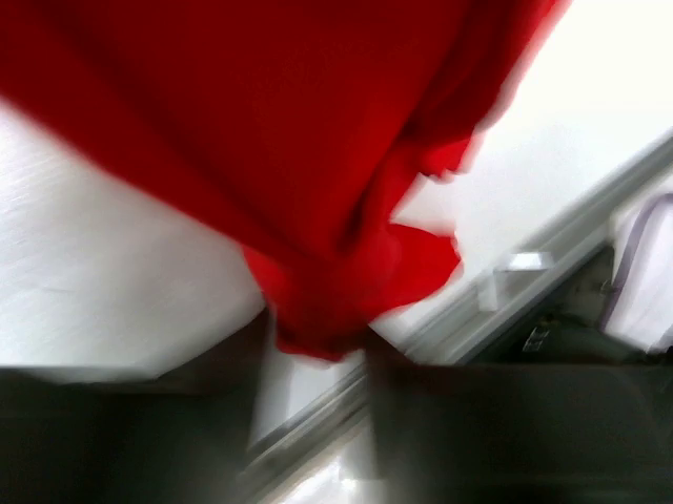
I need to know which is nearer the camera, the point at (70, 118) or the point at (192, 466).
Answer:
point at (192, 466)
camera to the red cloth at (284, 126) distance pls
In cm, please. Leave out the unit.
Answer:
13.6
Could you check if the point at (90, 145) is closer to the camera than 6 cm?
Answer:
No.
